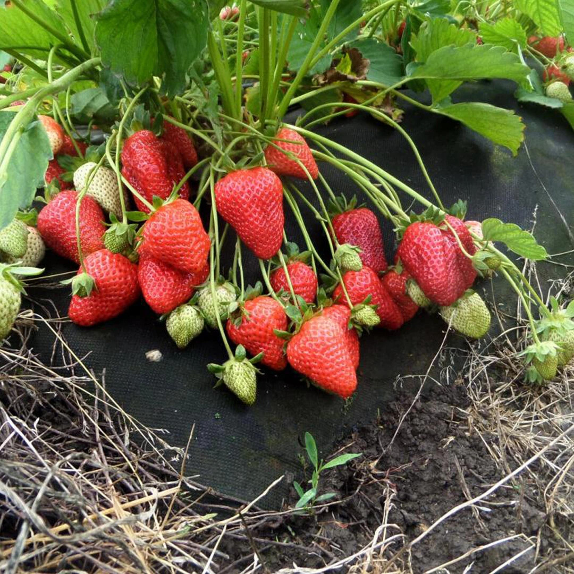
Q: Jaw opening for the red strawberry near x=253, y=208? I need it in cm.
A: 3.4 centimeters
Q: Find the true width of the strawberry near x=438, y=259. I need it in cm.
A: 3.9 centimeters
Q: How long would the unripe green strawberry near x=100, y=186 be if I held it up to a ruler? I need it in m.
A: 0.036 meters
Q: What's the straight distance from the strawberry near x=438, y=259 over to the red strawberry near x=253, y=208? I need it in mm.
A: 106 millimeters
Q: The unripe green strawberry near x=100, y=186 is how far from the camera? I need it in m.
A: 0.460 meters
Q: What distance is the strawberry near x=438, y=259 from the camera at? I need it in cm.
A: 44.5 centimeters
